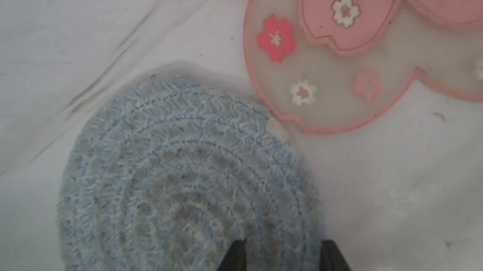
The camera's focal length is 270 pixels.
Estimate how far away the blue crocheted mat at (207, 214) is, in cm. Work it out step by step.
True size ~ 10.8 cm
Edges: (57, 214), (321, 214)
Size in the image = 321 - 57 = 264 px
Distance = focal length * true size / size in the image = 270 * 10.8 / 264 = 11.0 cm
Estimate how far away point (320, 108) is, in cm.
10.2
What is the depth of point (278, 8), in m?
0.10
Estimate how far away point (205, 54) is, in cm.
10.7
